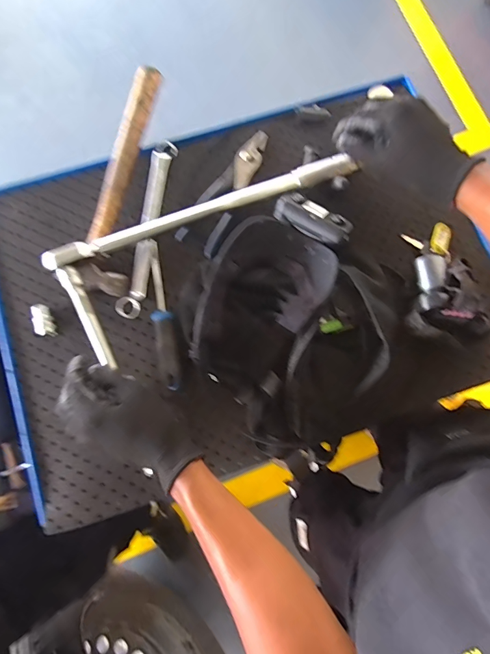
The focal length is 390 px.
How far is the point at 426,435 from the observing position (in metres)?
0.542

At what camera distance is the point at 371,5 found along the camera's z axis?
6.067ft

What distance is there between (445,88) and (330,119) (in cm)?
159.2

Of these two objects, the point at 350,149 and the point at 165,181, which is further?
the point at 165,181

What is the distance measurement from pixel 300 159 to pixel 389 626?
21.83 inches

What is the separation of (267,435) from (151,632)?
1060mm

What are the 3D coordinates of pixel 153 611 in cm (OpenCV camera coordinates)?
(-28.0, 86.7, 119.6)

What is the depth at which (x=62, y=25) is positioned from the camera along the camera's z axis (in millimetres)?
1819

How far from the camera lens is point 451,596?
0.259 meters

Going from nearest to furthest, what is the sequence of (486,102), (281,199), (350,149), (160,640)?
(350,149) → (281,199) → (160,640) → (486,102)

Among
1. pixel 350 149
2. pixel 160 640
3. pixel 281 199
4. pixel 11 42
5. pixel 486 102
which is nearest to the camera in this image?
pixel 350 149

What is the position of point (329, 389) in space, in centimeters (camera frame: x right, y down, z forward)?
(10.9, 8.2, 51.0)

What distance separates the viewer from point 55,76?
1.829 metres

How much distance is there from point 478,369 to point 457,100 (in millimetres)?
1706

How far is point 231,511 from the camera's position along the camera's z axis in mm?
392

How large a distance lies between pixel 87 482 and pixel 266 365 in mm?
267

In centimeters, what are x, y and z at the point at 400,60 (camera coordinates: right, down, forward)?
(71.6, -122.5, 180.5)

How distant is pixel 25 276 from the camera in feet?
1.809

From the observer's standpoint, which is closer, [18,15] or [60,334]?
[60,334]

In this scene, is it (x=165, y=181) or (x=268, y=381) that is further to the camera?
(x=165, y=181)

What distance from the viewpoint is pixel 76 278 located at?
1.627 feet

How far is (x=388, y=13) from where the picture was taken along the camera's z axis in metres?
1.810

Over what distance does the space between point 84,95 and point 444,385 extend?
2.095m
